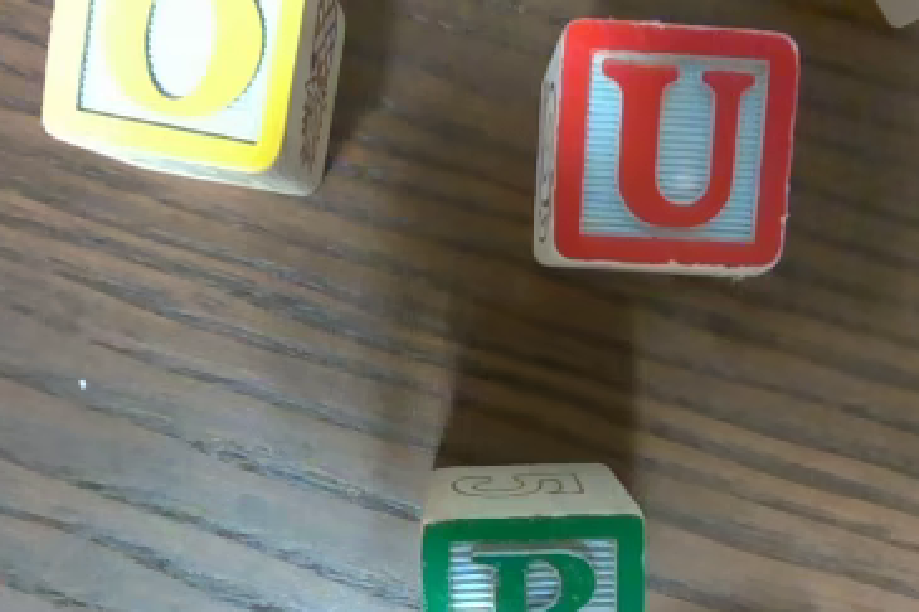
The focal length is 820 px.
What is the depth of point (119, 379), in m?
0.134
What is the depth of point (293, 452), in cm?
13.6
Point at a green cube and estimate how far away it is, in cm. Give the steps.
Position in the image: (529, 527)
Opposite edges: (424, 588), (643, 588)
Size in the image = 643 - 424 = 219 px
Actual size: about 2.9 cm
Depth = focal length * actual size / size in the image = 820 * 2.9 / 219 = 10.9 cm
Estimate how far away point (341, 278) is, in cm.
13.3
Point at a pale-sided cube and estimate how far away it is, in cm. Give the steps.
Position in the image: (670, 96)
Opposite edges: (658, 269), (674, 26)
Size in the image = sqrt((674 - 658)^2 + (269 - 26)^2) = 244 px
Actual size: about 3.0 cm
Depth = focal length * actual size / size in the image = 820 * 3.0 / 244 = 10.1 cm
